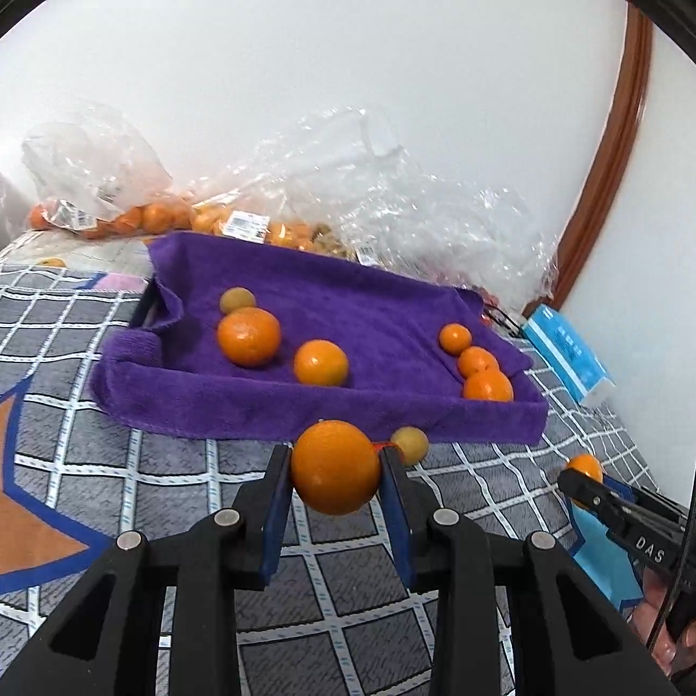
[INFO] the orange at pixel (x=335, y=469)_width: 0.029 m
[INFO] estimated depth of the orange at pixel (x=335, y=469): 0.100 m
